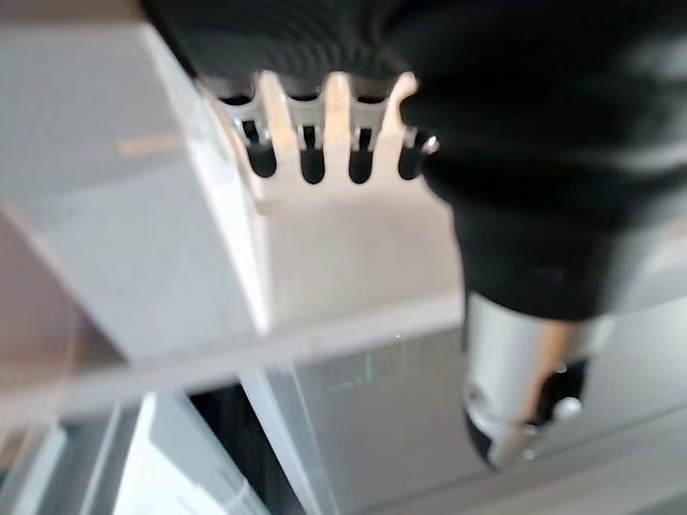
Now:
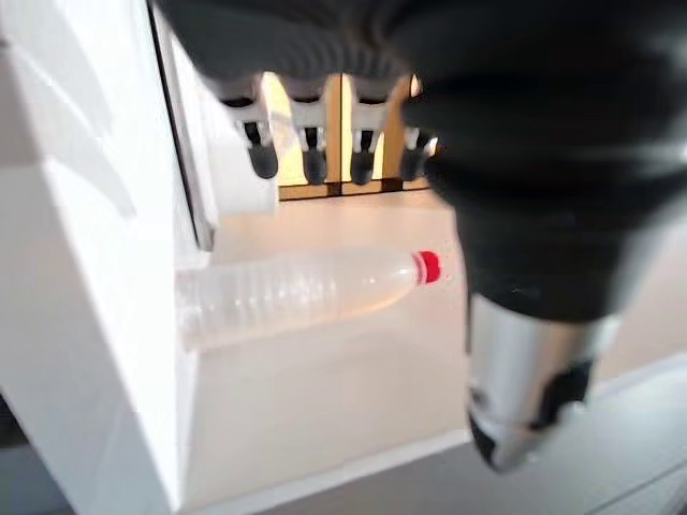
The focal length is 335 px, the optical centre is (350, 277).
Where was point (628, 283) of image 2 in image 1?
on the gripper
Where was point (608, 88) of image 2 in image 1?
on the gripper
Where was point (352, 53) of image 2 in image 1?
on the gripper
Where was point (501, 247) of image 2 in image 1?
on the gripper
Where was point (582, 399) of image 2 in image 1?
on the gripper
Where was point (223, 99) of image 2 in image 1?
on the gripper
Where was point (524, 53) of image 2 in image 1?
on the gripper
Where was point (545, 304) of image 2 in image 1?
on the gripper
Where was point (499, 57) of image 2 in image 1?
on the gripper
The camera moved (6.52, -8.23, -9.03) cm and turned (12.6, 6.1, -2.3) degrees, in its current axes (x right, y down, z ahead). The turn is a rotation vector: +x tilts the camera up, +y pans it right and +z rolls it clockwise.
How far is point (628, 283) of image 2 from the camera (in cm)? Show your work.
In image 1: it moves with the camera, so can't triangulate
Estimated depth ≈ 6.3 cm
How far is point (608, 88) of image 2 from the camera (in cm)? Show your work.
In image 1: it moves with the camera, so can't triangulate
Estimated depth ≈ 4.4 cm
